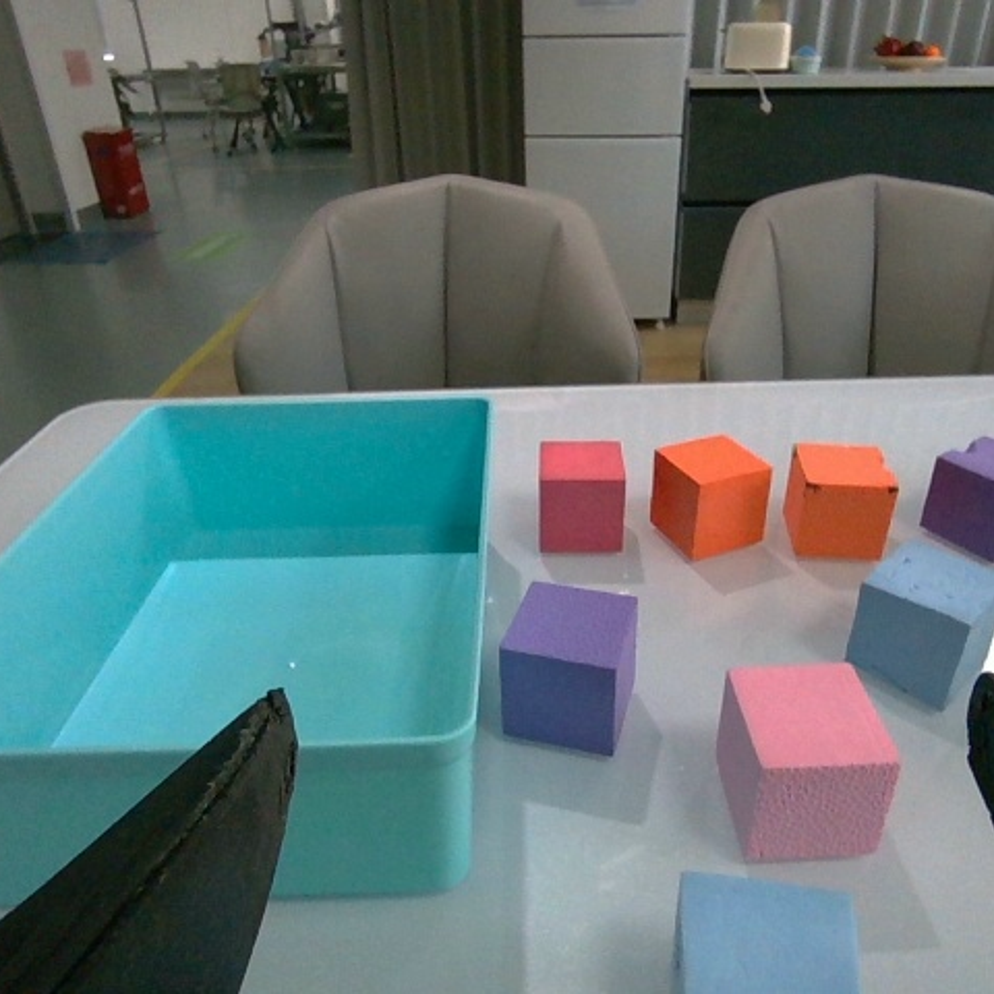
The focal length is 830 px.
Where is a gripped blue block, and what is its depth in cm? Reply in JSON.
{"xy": [928, 605], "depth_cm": 42.2}
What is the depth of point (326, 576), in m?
0.559
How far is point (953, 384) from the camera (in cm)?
85.7
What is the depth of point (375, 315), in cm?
104.7
